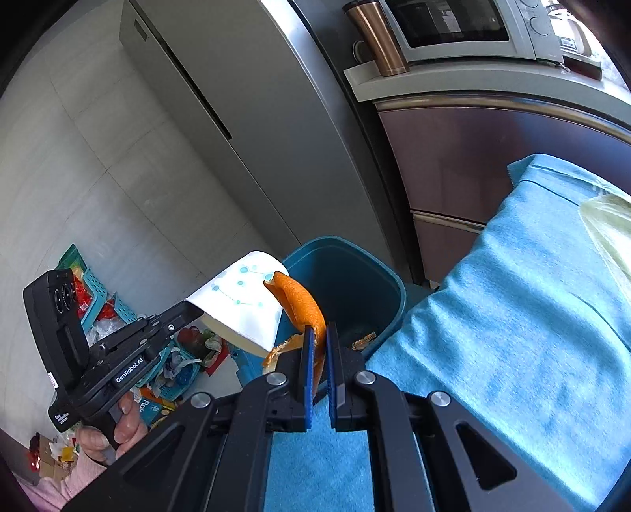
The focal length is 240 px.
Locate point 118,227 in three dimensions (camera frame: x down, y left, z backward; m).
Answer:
(-0.229, 0.997, -0.893)

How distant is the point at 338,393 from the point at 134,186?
1316 millimetres

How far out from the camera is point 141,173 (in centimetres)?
89.7

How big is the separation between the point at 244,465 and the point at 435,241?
0.727 meters

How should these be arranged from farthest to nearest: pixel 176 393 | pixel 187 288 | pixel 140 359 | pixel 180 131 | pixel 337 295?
pixel 187 288, pixel 176 393, pixel 180 131, pixel 337 295, pixel 140 359

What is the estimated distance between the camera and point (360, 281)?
323mm

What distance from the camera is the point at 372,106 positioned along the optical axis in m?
0.473

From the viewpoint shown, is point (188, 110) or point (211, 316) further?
point (188, 110)

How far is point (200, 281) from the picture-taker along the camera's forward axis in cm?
128.5

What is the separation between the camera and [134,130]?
782 millimetres

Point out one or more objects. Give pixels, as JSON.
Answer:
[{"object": "pale sheet", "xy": [607, 228]}]

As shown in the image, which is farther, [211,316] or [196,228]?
[196,228]

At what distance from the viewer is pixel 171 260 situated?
44.87 inches

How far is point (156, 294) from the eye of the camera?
3.677ft

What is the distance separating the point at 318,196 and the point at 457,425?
2.342 feet

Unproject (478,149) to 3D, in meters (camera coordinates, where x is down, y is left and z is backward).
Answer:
(-0.242, -0.316, -0.350)

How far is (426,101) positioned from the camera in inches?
13.60

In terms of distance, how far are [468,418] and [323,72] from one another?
0.567 metres
